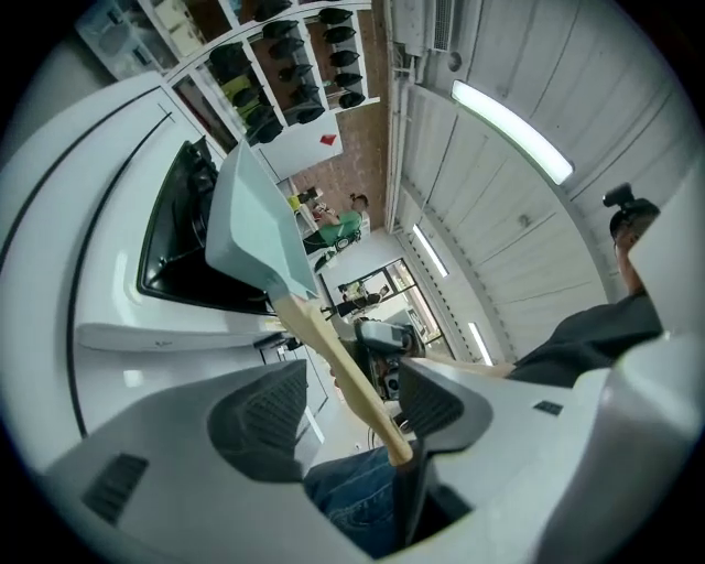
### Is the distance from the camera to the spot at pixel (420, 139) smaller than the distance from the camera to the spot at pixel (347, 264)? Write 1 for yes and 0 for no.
1

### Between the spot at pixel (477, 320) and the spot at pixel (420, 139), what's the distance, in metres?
3.6 meters.

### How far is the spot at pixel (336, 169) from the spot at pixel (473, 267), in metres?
3.0 meters.

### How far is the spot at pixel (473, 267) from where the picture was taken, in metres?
2.6 meters.

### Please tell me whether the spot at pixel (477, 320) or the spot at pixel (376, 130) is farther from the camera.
The spot at pixel (477, 320).

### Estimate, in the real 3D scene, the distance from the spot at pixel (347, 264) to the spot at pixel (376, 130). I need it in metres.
3.3 meters.

